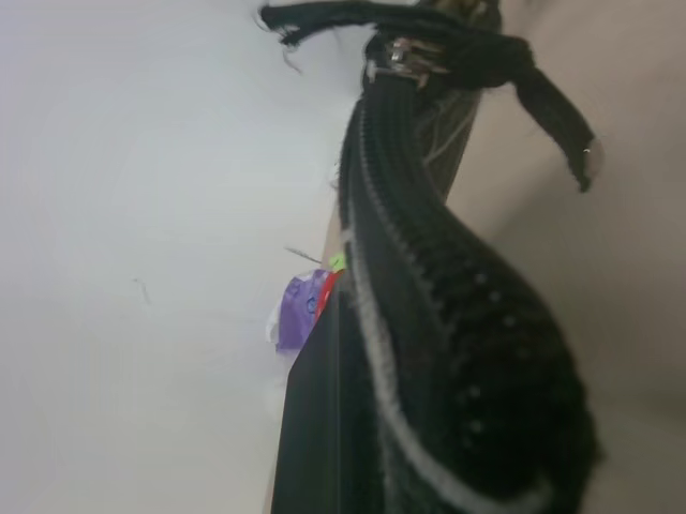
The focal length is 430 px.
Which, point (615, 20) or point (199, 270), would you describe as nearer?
point (615, 20)

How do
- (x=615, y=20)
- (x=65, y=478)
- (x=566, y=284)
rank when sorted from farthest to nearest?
(x=65, y=478) → (x=615, y=20) → (x=566, y=284)

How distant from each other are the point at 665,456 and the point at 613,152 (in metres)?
0.132

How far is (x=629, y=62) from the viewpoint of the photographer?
0.203m

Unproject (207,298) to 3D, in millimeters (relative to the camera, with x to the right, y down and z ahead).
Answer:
(-203, 61, 628)

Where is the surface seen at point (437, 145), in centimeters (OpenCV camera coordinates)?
(2.4, -2.9, 10.7)

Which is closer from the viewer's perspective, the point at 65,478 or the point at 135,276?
the point at 65,478

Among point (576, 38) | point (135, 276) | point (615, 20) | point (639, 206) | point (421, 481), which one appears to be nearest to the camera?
point (421, 481)

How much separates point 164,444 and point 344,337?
0.562 metres

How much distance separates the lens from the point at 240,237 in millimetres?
683

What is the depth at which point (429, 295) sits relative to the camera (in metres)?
0.066

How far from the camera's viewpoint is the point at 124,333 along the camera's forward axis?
0.570 metres

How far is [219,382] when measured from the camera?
0.590 m

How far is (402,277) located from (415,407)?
21mm

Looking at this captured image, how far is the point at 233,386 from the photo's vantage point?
0.596 metres

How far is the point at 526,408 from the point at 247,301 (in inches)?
24.43

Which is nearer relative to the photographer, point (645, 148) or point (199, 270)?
point (645, 148)

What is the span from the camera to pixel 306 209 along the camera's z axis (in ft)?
2.454

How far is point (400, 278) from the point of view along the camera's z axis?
0.232ft

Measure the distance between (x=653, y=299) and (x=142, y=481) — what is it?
577 mm

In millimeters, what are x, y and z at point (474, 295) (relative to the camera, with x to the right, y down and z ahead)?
(20, 6, 63)

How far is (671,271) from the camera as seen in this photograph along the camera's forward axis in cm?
15.1

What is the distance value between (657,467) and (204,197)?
66.4 cm
